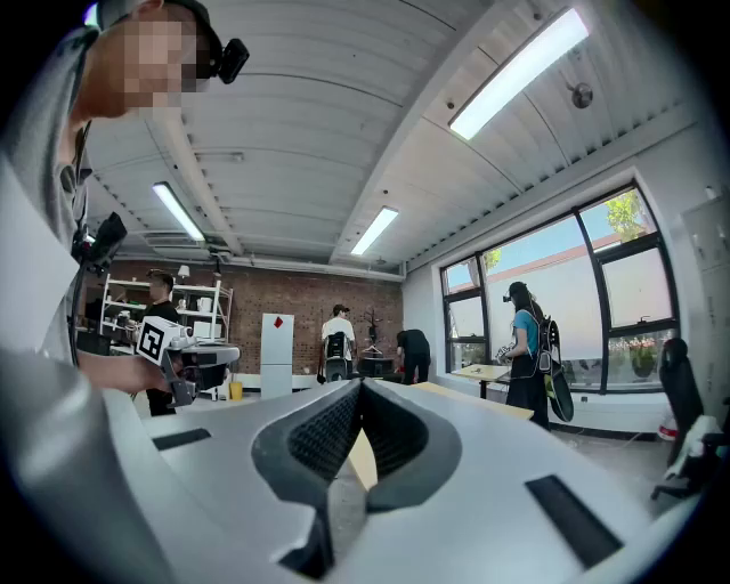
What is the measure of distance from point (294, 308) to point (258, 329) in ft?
2.715

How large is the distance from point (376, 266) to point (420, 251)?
1.154 metres

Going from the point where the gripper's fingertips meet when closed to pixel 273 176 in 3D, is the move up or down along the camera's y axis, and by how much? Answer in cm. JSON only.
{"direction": "up", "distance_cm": 138.3}

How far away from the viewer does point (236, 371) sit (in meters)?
2.705

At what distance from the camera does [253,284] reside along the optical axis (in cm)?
314.4

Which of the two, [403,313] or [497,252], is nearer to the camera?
[497,252]

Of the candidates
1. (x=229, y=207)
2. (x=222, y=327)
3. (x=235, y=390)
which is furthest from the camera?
(x=222, y=327)

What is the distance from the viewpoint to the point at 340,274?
3.664 m

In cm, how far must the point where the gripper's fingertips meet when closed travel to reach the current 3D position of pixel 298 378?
362.2

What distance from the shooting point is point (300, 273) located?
11.623 ft

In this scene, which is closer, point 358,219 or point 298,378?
point 358,219

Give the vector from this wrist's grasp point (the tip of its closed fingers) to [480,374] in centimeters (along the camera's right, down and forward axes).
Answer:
(135.5, 84.8, 155.4)

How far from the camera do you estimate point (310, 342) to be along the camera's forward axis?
3357 millimetres

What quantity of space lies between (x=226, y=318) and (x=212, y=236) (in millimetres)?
1554

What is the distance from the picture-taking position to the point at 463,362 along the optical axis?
2901mm

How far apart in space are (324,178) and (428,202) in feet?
4.367

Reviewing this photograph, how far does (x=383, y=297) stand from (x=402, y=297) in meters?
0.527

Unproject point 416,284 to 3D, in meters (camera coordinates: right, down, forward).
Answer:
(1.219, -0.268, 3.831)

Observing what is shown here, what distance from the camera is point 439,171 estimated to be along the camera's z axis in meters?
1.523

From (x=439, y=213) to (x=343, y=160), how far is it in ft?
5.000

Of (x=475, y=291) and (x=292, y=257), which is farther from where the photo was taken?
(x=292, y=257)

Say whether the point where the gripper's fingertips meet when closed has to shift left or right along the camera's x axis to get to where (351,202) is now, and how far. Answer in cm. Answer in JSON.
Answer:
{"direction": "left", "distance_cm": 14.3}

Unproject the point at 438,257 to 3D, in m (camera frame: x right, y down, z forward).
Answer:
(1.496, -0.780, 3.233)

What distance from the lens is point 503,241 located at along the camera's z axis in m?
2.230

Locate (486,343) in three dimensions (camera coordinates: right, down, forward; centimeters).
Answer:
(197.8, 76.5, 238.3)

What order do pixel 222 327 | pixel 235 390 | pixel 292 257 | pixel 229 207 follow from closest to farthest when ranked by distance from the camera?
pixel 229 207
pixel 235 390
pixel 222 327
pixel 292 257

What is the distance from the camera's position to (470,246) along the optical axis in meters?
2.545
